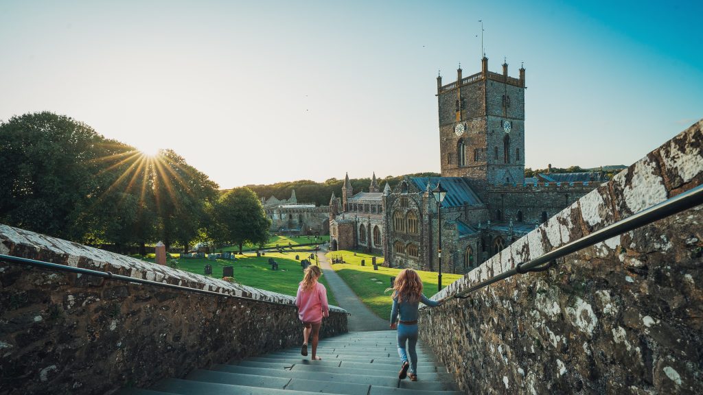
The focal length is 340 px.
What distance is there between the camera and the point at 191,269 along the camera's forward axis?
25562 millimetres

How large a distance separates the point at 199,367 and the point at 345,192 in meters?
62.7

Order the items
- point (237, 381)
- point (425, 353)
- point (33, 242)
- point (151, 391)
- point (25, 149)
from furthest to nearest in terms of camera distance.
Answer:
point (25, 149) → point (425, 353) → point (237, 381) → point (151, 391) → point (33, 242)

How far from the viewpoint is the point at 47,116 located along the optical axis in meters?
23.5

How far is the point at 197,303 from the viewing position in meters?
5.04

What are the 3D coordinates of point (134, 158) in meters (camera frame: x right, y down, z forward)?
(-19.25, -3.45, 30.64)

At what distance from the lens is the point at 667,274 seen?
1.64m

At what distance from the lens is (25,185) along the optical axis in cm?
2116

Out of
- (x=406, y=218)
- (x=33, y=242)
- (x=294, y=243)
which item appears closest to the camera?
(x=33, y=242)

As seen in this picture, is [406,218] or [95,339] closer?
[95,339]

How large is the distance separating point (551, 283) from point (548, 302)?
0.15 meters

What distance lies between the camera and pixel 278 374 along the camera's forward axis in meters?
5.15

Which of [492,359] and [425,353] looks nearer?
[492,359]

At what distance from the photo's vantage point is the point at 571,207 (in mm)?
2383

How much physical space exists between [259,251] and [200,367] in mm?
44312

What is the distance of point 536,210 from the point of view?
35.2 m

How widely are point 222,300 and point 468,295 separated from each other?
388 cm

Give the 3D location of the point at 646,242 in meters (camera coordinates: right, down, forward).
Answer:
(1.50, 0.23, 1.75)

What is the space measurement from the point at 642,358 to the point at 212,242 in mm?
49578

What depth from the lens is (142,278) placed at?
3928 millimetres

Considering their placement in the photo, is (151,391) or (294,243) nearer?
(151,391)

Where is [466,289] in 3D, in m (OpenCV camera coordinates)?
(1.47, 1.17, 4.42)

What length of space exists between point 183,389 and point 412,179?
33595 mm
